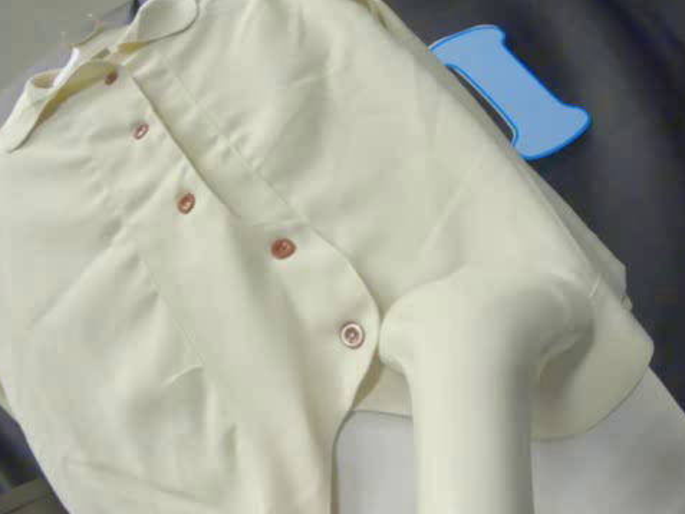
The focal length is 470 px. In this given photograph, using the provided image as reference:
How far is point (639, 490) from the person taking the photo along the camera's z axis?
0.192 m

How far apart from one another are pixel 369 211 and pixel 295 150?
0.251 feet

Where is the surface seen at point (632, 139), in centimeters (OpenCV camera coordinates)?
(42.0, -23.2, 60.9)

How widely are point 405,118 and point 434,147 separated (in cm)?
3.4

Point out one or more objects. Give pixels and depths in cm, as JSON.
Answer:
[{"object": "garment steamer", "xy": [473, 490], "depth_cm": 10.9}, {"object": "white panel", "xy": [645, 504], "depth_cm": 18.8}, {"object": "cream shirt", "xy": [185, 302], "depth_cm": 28.4}]

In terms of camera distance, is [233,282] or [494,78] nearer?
[233,282]

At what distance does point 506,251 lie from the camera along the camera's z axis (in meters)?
0.252

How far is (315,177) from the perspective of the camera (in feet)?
0.993

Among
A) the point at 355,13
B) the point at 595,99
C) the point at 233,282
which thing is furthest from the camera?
the point at 595,99

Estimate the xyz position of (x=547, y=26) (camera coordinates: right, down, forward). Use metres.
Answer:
(0.312, -0.495, 0.692)

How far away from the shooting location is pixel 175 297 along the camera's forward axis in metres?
0.287

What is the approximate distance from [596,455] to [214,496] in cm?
22.9

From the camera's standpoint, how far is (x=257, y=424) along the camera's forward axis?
0.833 feet

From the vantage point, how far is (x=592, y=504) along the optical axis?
19.4 centimetres

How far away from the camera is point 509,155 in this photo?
27.6 cm

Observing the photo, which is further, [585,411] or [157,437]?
[157,437]

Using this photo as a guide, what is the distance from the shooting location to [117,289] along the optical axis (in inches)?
11.73

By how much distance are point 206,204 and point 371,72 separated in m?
0.153
